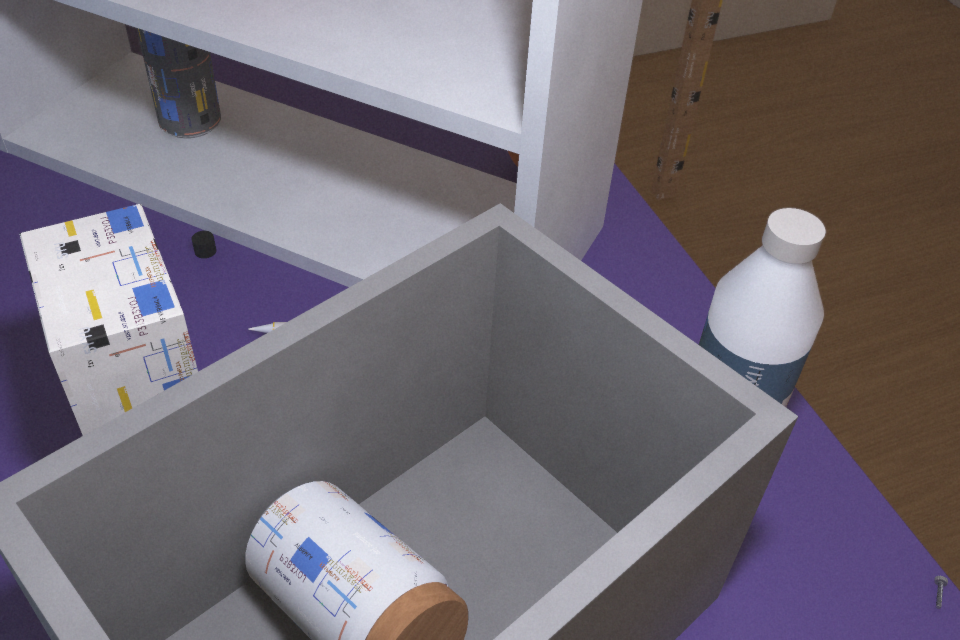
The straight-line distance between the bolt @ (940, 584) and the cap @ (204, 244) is 22 inches.
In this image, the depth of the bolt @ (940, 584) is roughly 23 inches.
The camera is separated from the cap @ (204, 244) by 29 inches.
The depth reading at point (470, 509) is 24 inches.
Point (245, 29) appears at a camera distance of 25 inches.
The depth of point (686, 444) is 20 inches.
